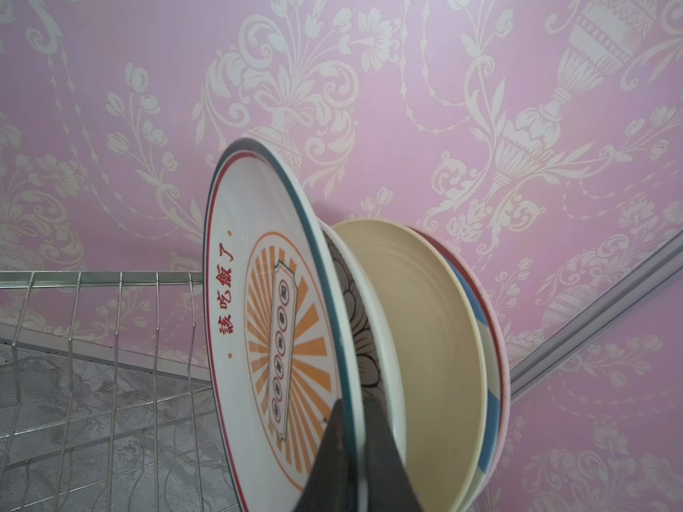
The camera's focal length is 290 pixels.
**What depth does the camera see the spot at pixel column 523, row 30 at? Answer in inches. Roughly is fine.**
11 inches.

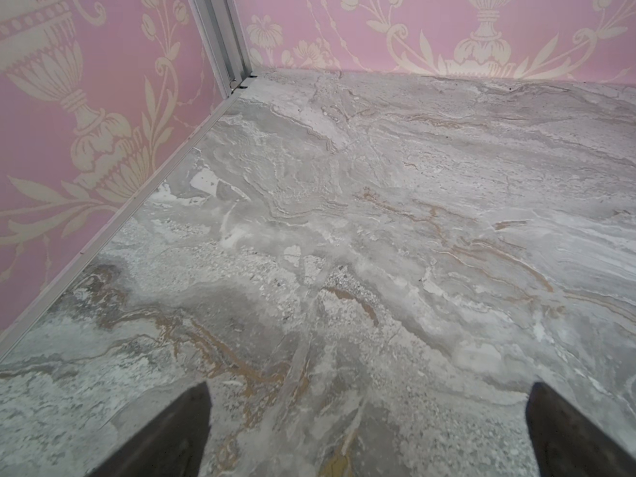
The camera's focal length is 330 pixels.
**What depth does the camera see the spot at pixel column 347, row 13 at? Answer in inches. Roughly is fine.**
15 inches.

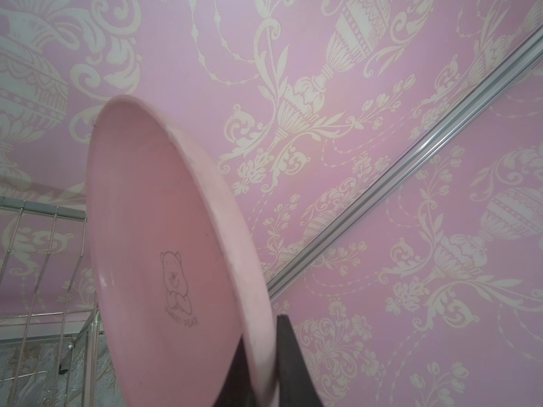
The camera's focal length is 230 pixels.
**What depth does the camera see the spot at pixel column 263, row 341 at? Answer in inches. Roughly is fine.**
3 inches.

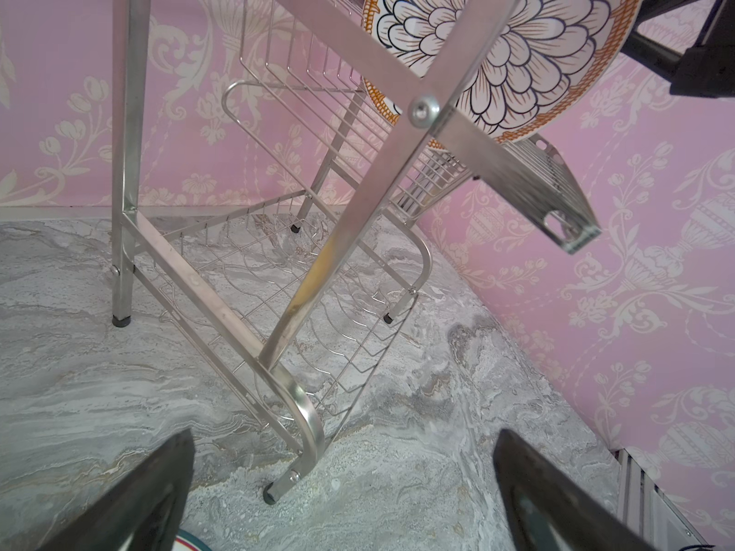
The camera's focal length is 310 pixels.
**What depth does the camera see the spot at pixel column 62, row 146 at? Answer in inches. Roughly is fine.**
13 inches.

